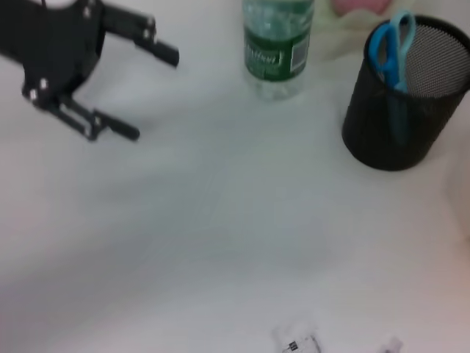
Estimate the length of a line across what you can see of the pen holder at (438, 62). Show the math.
True size ≈ 12.6 cm
Edge pixels: (388, 170), (431, 18)
Apparent size = √((431 - 388)² + (170 - 18)²) = 158 px
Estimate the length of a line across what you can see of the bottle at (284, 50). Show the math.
True size ≈ 5.6 cm
Edge pixels: (244, 50), (308, 50)
Apparent size = 308 - 244 = 64 px
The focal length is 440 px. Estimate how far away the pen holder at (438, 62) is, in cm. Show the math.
Depth = focal length · true size / apparent size = 440 · 12.6 / 158 = 35.1 cm
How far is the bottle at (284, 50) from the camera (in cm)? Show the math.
Depth = focal length · true size / apparent size = 440 · 5.6 / 64 = 38.5 cm
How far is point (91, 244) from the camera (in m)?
0.366
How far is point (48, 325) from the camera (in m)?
0.336
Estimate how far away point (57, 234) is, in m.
0.372
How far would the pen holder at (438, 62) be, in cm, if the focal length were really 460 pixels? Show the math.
Depth = focal length · true size / apparent size = 460 · 12.6 / 158 = 36.7 cm
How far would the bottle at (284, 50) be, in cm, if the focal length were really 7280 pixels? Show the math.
Depth = focal length · true size / apparent size = 7280 · 5.6 / 64 = 637.0 cm
